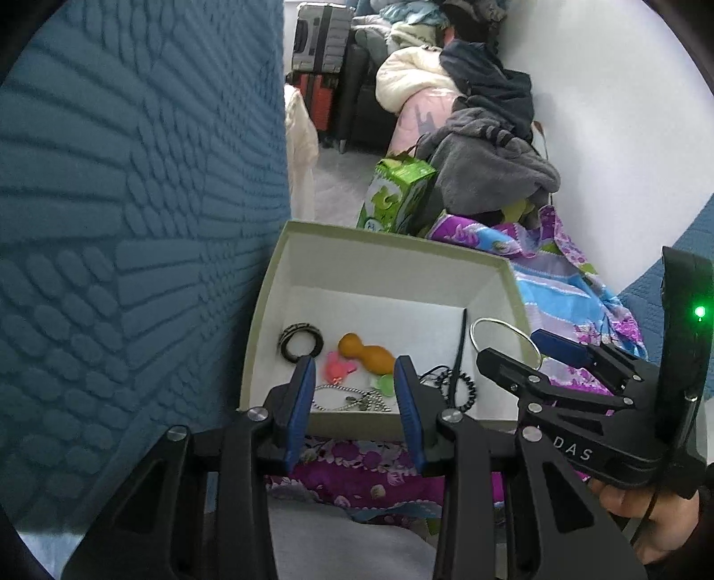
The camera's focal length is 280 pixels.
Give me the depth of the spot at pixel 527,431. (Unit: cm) About 6.3 centimetres from the camera.
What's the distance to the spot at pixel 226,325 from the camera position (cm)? Its depth is about 17.2 centimetres.
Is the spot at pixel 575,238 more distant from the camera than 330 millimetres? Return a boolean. true
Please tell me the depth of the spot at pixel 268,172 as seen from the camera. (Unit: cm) 23.0 centimetres, roughly.
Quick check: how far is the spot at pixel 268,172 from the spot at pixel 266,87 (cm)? Close to 8.3 centimetres.
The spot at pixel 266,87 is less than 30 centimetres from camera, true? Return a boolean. true
